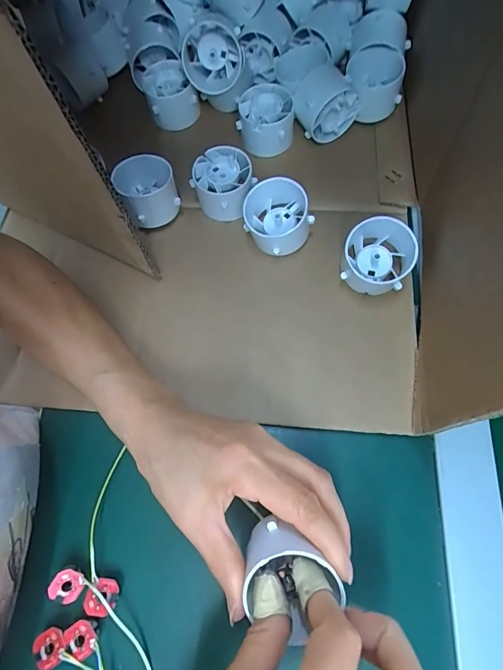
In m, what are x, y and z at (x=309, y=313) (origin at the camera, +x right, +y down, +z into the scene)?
(0.046, -0.017, 0.298)

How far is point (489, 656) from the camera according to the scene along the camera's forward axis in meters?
0.22

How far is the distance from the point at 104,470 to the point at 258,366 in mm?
133

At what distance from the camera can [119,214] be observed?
23.1 centimetres

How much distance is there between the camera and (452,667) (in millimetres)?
225

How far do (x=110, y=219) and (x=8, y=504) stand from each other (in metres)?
0.18

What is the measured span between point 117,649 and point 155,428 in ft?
0.49

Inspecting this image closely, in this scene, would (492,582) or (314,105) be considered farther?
(314,105)

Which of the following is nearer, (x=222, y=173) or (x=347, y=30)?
(x=222, y=173)

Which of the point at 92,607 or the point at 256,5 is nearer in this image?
the point at 92,607

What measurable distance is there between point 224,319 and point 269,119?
17.4cm

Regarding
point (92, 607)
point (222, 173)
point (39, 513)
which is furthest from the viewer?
point (222, 173)

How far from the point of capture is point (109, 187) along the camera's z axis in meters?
0.21

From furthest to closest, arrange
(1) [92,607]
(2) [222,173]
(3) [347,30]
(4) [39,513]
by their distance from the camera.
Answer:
1. (3) [347,30]
2. (2) [222,173]
3. (4) [39,513]
4. (1) [92,607]

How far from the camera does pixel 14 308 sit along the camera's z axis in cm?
24.3

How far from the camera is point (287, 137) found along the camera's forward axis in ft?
1.07

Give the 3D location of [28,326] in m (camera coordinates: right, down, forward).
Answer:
(-0.147, -0.006, 0.245)

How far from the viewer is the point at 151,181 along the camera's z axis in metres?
0.33

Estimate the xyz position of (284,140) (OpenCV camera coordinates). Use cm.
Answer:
(2.9, -17.1, 32.7)

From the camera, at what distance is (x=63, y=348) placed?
9.48 inches

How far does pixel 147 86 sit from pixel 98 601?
405 millimetres

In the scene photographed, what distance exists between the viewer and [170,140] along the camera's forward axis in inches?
14.45

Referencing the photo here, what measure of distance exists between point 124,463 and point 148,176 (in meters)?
0.24
